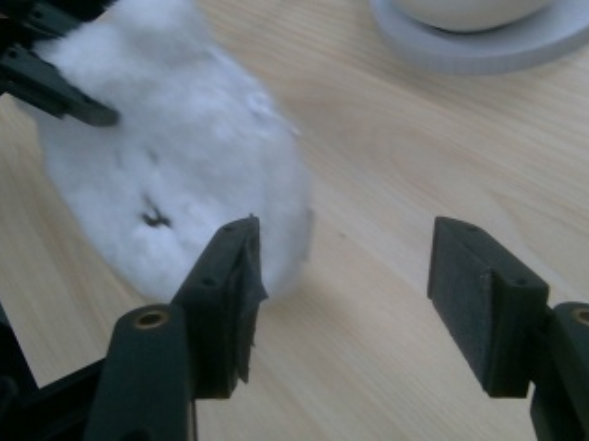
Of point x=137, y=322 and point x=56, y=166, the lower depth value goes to point x=137, y=322.
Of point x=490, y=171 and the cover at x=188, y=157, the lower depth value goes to the cover at x=188, y=157.
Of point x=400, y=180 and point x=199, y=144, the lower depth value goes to point x=199, y=144.
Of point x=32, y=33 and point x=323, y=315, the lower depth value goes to point x=32, y=33.
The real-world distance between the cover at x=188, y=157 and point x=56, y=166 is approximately 0.08 meters.
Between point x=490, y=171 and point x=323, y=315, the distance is 0.12 meters.
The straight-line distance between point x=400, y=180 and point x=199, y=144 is 0.13 meters.
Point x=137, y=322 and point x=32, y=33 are 0.15 meters apart.
